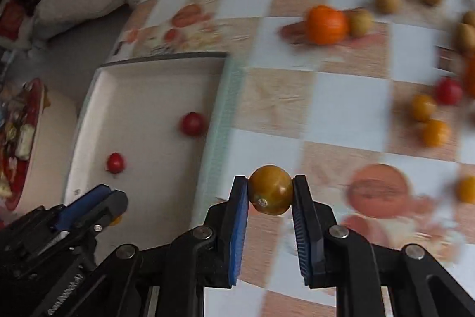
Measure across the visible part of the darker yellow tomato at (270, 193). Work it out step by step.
Real size ≈ 2.3 cm
Edge pixels: (270, 165), (270, 215)
Size in pixels = 215 − 165 = 50 px
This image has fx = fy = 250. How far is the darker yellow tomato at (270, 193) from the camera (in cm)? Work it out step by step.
Distance from the camera = focal length × real size / size in pixels = 250 × 2.3 / 50 = 11.5 cm
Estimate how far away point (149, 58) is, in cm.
25.2
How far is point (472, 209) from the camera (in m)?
0.142
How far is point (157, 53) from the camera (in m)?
0.299
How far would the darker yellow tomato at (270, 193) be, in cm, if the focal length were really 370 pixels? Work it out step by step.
Distance from the camera = focal length × real size / size in pixels = 370 × 2.3 / 50 = 17.0 cm
